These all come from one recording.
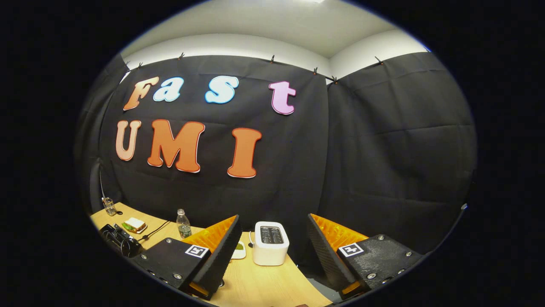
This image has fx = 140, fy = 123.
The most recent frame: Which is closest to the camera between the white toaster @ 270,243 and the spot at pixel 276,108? the white toaster @ 270,243
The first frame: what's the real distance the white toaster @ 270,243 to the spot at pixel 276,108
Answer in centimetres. approx. 76.1 centimetres
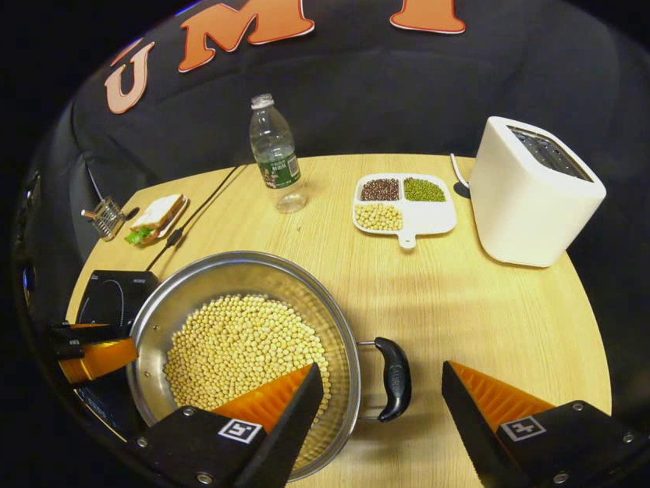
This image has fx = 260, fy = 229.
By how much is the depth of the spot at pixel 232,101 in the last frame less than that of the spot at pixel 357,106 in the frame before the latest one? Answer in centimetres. 20.2 centimetres
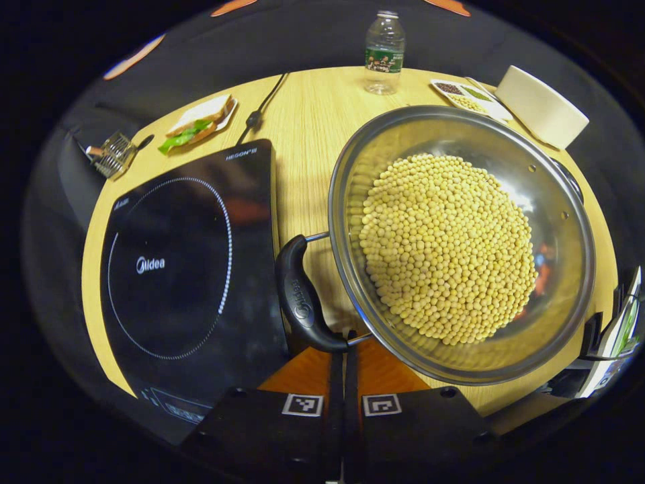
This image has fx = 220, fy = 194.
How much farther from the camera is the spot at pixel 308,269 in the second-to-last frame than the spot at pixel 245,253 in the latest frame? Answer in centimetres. 19.6 centimetres
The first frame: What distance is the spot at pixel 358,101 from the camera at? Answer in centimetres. approx. 69.3 centimetres
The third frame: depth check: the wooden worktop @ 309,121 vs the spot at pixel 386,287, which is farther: the wooden worktop @ 309,121
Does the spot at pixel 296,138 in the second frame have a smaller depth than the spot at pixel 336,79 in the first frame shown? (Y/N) Y
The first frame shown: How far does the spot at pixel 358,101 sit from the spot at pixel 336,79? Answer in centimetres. approx. 39.8 centimetres
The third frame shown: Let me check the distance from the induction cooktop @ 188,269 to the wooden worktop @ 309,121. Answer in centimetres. approx. 25.7 centimetres
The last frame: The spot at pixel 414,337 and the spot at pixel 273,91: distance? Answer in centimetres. approx. 47.4 centimetres
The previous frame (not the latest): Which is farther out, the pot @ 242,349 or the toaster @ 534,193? the pot
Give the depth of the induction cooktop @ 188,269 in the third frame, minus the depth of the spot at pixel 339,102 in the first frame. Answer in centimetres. -72.6 centimetres
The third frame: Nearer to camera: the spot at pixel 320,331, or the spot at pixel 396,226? the spot at pixel 320,331
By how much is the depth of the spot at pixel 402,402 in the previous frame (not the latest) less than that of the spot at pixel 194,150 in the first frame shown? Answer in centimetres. 48.1 centimetres
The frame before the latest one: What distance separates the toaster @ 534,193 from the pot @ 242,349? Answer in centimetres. approx. 37.8 centimetres
